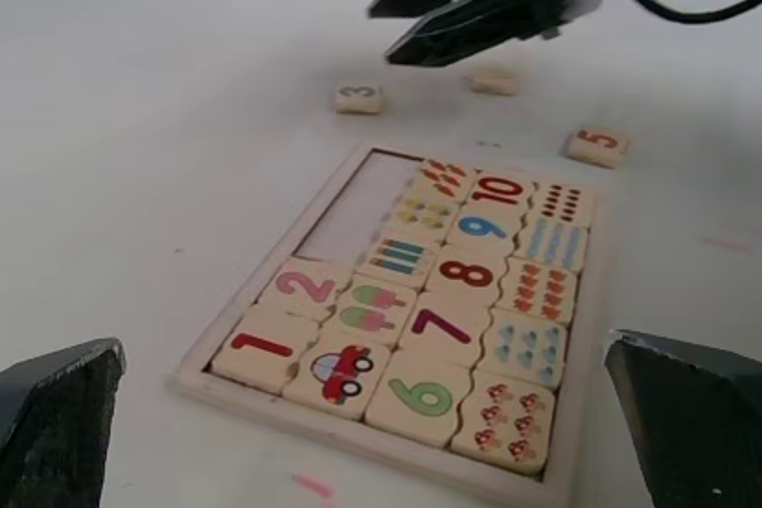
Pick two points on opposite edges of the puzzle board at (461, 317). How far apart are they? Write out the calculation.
Real size ≈ 13.0 cm
Edges: (271, 253), (592, 361)
Size in pixels = √((592 − 271)² + (361 − 253)²) = 339 px
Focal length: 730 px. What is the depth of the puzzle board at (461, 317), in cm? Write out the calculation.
Distance = focal length × real size / size in pixels = 730 × 13.0 / 339 = 28.0 cm
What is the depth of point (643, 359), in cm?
9.2
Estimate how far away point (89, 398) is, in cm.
8.7
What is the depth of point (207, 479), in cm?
21.1
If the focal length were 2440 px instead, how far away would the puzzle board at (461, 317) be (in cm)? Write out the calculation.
Distance = focal length × real size / size in pixels = 2440 × 13.0 / 339 = 93.6 cm
